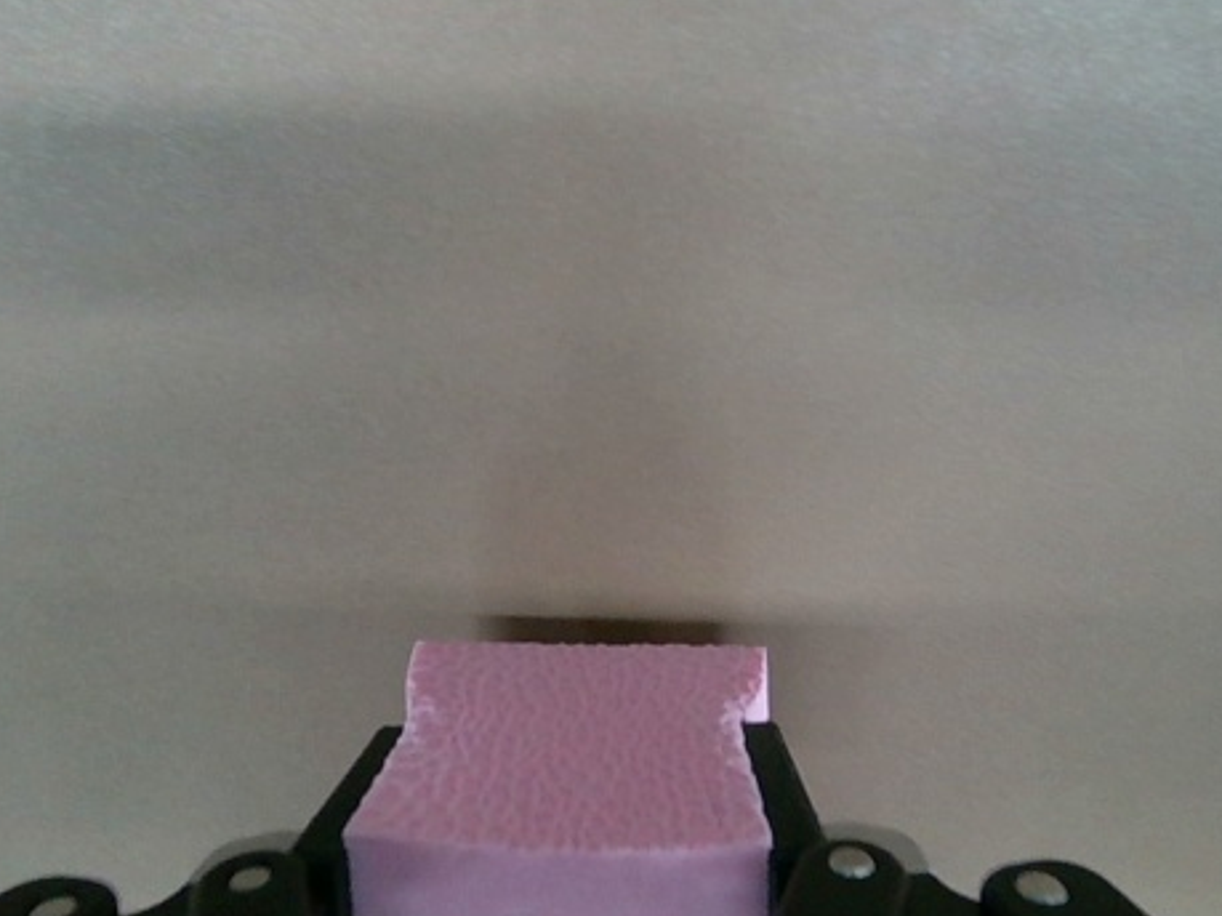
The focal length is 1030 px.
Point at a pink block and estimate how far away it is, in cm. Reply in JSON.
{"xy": [560, 832], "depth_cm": 12.6}
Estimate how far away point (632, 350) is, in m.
0.172
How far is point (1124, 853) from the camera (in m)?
0.193
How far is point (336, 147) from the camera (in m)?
0.166
